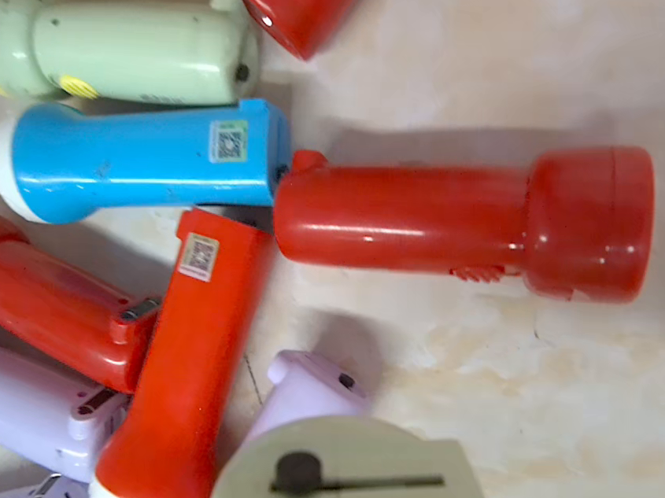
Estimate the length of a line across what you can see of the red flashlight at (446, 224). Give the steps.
True size ≈ 11.9 cm
Opposite edges: (274, 224), (652, 224)
Size in the image = 652 − 274 = 378 px
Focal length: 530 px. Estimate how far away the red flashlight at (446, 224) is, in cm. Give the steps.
Distance from the camera = focal length × true size ÷ size in the image = 530 × 11.9 ÷ 378 = 16.7 cm
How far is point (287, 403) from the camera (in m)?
0.19
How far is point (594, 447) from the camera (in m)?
0.19
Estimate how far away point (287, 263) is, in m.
0.23
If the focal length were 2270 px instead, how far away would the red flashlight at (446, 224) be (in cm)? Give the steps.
Distance from the camera = focal length × true size ÷ size in the image = 2270 × 11.9 ÷ 378 = 71.5 cm
